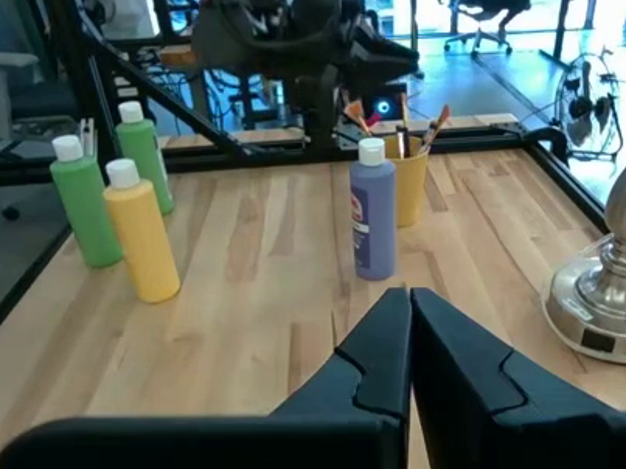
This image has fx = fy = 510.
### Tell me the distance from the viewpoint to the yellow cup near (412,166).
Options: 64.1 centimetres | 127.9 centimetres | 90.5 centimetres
64.1 centimetres

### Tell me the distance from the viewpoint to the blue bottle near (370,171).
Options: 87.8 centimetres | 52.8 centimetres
52.8 centimetres

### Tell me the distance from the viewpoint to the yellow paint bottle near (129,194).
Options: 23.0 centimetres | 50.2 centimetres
50.2 centimetres

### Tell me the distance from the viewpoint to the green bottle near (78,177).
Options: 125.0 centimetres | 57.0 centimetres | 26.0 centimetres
57.0 centimetres

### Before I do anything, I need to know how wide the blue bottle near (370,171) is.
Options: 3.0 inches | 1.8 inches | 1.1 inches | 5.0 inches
1.8 inches

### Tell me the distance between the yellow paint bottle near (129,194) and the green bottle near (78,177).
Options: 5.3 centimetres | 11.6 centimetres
11.6 centimetres

